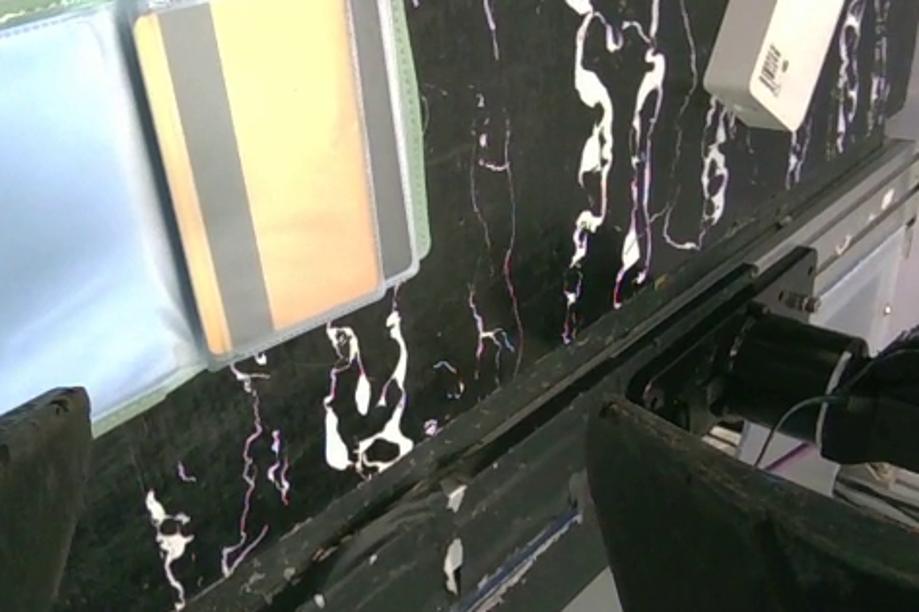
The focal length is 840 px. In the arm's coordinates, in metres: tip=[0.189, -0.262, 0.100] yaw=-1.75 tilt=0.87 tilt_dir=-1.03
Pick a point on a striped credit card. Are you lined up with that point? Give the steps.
Striped credit card: at (263, 51)
Where the gripper would land, going straight down: (128, 304)
Gap right in the image ~ 0.036 m
Gap up in the image ~ 0.057 m
Image right, in the arm's axes = (cos(yaw), sin(yaw)) = (cos(-1.75), sin(-1.75)) = (-0.178, -0.984)
Image up, in the arm's axes = (-sin(yaw), cos(yaw)) = (0.984, -0.178)
Move = gap right * image right + gap up * image up = 0.036 * (-0.178, -0.984) + 0.057 * (0.984, -0.178) = (0.050, -0.046) m
Target = tip + move = (0.189, -0.262) + (0.050, -0.046) = (0.239, -0.308) m
Distance to move = sqrt(0.050**2 + (-0.046)**2) = 0.068 m
Lined up (within 0.02 m)? 0.068 >= 0.02, so no
